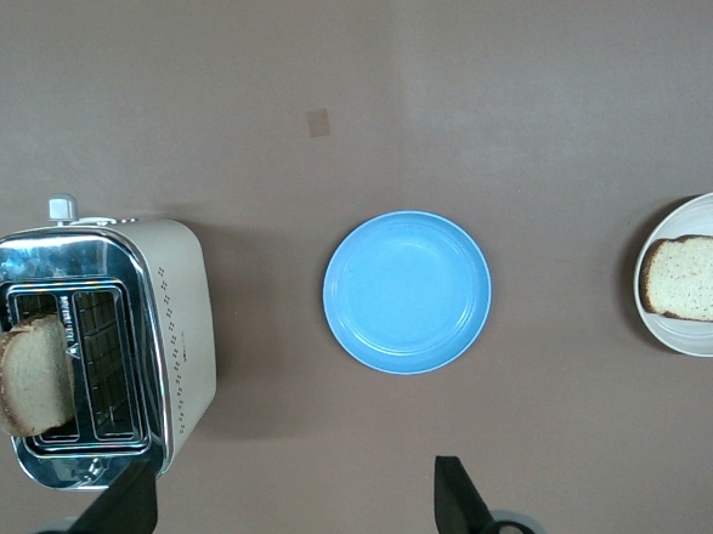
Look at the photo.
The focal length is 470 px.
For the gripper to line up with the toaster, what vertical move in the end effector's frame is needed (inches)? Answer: Up 2 in
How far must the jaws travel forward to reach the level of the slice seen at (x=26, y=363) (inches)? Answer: Approx. 9 in
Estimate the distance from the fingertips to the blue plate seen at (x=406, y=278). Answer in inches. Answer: Approx. 17 in
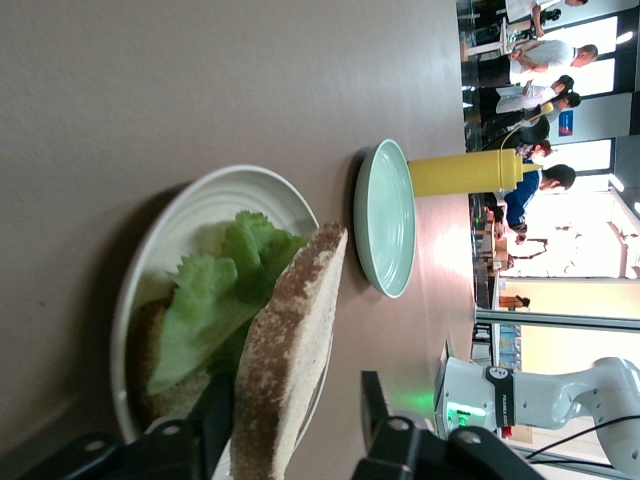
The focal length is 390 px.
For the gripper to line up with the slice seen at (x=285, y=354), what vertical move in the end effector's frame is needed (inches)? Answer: Up 1 in
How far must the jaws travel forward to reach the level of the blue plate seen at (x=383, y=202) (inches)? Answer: Approx. 15 in
